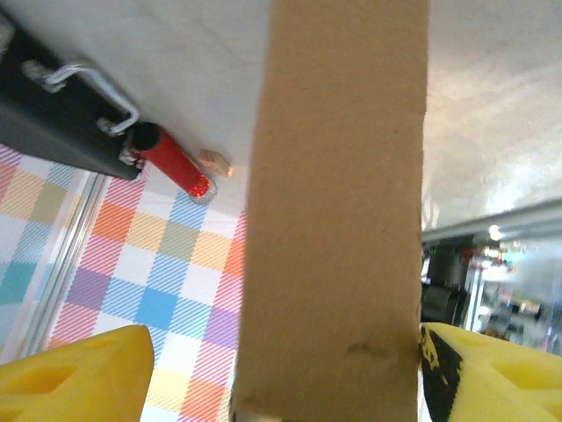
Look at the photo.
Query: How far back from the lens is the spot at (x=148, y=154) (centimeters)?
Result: about 41.7 cm
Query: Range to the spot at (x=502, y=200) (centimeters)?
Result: about 35.1 cm
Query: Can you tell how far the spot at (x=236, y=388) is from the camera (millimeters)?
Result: about 87 mm
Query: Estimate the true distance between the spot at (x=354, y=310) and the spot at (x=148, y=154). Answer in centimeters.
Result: about 38.3 cm
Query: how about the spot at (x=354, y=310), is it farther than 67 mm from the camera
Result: yes
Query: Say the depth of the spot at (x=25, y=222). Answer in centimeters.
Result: about 68.8 cm
